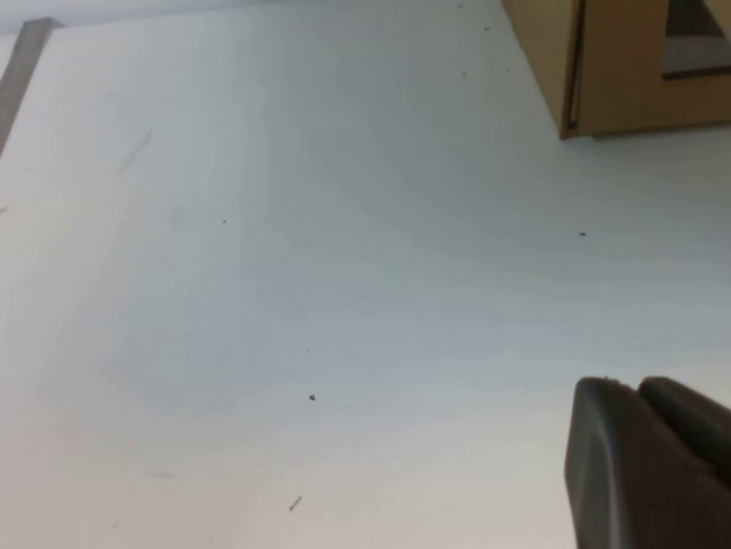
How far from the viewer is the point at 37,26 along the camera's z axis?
0.668 m

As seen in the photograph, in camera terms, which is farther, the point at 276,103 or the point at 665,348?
the point at 276,103

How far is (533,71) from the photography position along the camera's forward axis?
1.624ft

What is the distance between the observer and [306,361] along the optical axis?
1.029 ft

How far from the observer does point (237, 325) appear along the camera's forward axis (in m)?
0.336

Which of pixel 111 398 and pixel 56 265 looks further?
pixel 56 265

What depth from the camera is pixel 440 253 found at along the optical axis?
0.361 meters

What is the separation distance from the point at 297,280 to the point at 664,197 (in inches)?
7.96

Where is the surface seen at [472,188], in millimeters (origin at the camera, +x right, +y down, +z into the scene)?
(66, -56, 403)

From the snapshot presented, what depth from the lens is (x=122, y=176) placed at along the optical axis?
0.452 meters

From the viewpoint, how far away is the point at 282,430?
0.943ft

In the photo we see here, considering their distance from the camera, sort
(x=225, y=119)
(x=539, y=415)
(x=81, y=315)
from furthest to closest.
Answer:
(x=225, y=119) → (x=81, y=315) → (x=539, y=415)

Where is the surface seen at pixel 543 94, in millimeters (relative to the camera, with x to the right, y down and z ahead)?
(126, -129, 475)

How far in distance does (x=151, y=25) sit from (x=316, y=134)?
11.38 inches

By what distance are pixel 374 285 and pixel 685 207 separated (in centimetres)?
17.1

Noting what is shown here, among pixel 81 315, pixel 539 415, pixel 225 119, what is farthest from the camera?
pixel 225 119

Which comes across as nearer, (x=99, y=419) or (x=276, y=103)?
(x=99, y=419)

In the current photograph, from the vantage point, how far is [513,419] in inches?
11.01

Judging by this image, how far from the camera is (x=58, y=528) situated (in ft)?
0.869

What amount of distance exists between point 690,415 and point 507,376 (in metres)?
0.198

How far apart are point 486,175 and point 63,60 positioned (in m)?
0.413

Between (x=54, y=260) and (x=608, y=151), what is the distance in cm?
32.7

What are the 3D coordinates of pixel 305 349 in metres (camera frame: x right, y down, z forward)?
(-0.024, 0.030, 0.319)
